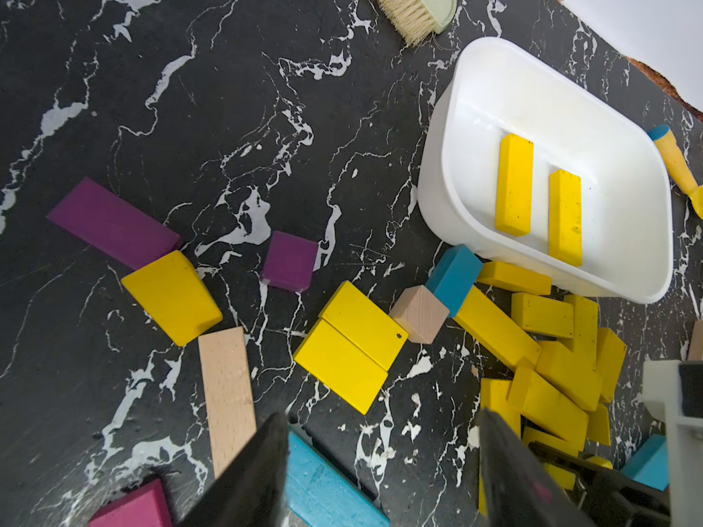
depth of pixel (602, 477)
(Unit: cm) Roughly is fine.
Somewhere near 18 cm.
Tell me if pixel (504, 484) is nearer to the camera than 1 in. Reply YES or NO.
NO
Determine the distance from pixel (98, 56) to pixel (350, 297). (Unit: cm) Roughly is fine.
Estimated: 22 cm.
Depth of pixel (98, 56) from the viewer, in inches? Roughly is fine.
Somewhere near 9 in.
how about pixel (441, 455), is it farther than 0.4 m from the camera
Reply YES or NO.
NO
